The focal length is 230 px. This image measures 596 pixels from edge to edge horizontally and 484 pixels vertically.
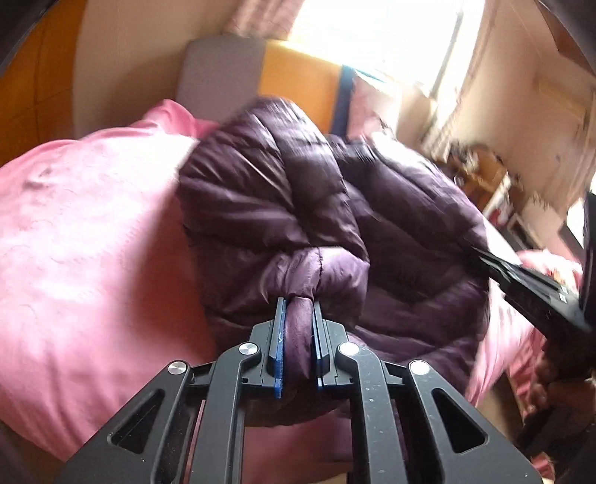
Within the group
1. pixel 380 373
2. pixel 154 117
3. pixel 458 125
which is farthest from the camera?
pixel 458 125

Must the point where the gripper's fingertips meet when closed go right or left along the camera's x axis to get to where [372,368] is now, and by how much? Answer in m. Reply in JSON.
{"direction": "right", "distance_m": 0.024}

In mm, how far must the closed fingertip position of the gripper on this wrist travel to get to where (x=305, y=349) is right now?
41

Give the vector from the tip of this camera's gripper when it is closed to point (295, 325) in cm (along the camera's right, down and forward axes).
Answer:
(-0.1, 0.0, -3.3)

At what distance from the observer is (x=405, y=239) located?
0.172 metres

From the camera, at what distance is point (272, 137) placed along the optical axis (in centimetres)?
16.9

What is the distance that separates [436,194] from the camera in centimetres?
17.3

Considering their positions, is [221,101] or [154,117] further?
[221,101]

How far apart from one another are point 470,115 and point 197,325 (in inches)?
95.82

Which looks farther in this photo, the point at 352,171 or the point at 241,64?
the point at 241,64

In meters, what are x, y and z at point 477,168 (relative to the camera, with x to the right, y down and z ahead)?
(1.711, -0.763, 1.609)

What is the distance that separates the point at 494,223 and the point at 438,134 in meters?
1.341

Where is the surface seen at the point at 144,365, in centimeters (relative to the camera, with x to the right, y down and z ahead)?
(-10.2, 7.8, 11.3)

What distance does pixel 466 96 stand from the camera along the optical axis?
3.941 feet

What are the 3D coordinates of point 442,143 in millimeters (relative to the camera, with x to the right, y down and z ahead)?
(1101, -804, 1382)

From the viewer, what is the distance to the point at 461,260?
0.526 ft

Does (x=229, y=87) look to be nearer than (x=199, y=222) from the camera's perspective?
No

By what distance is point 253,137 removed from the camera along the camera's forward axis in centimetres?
16.4

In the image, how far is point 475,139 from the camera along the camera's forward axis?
5.254 feet

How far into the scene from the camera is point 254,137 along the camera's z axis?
164mm

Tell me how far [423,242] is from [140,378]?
231mm

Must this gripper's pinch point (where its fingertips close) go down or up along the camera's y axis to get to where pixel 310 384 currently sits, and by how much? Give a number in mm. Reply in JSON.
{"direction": "down", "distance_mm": 22}

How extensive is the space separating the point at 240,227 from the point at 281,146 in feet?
0.248

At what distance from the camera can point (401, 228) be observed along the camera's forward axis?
17.4 centimetres

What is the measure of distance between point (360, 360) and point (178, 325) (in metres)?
0.131

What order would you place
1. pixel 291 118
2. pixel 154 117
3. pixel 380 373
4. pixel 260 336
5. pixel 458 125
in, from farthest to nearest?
pixel 458 125, pixel 154 117, pixel 291 118, pixel 260 336, pixel 380 373

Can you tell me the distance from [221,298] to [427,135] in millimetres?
1923
